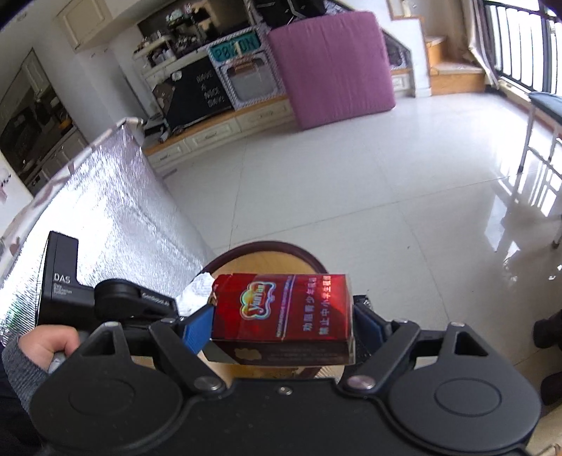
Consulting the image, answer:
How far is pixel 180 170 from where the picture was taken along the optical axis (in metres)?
2.060

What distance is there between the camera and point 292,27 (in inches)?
48.62

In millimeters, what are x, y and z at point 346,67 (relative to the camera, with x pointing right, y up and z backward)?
(380, 1154, -1400)

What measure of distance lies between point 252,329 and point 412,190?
3.814 feet

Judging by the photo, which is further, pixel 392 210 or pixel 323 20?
pixel 323 20

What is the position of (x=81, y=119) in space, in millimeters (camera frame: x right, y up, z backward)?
(-1968, 1202, -1732)

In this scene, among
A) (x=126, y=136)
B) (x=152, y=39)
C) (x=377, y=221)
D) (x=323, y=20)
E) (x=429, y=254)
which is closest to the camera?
(x=126, y=136)

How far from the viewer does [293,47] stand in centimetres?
132.0

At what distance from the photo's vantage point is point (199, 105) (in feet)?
6.083

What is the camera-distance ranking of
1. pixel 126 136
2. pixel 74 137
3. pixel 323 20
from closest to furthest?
pixel 126 136 < pixel 323 20 < pixel 74 137

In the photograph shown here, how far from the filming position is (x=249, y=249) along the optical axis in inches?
16.56

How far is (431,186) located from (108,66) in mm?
2817

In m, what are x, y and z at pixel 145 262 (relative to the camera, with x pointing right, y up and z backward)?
(-0.275, -0.032, -0.460)

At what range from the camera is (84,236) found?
1.098 ft

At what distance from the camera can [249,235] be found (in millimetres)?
1233

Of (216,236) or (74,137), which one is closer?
(216,236)

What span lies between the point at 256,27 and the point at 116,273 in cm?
182.5

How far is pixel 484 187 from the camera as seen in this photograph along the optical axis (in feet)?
3.112

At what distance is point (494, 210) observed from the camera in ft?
2.818

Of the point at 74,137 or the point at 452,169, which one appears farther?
the point at 74,137

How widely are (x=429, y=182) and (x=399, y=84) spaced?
3.761ft

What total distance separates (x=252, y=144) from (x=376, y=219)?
123.1 centimetres

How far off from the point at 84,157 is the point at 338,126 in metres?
1.643
